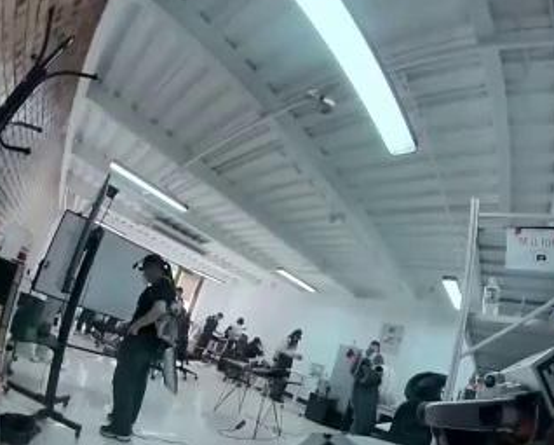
Input: At what distance from the camera does the surface at (471, 229) appear (m)?
Output: approx. 1.03 meters
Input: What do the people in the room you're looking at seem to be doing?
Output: Several of them seem to be standing and working at tables or equipment around the room.
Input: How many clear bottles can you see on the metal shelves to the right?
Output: I can see one clear bottle on the shelves.
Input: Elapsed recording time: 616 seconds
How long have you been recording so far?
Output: I've been recording for 616 seconds.
Input: Let me know the depth of the surface at (507, 410). Report lengths in m.
Output: approx. 0.15 meters
Input: In this picture, how far from the camera is the surface at (309, 175) (m)?
Output: approx. 2.97 meters
Input: What distance is the person near (141, 342) from the camera at (m)?
Output: approx. 1.89 meters
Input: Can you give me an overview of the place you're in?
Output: I'm in a bright indoor workspace with a pale floor and a white ribbed ceiling, and my view of it is tilted. A person in dark clothes and a cap stands to the left, with more people further back. There are metal shelves on the right and a brick-patterned wall on the far left.
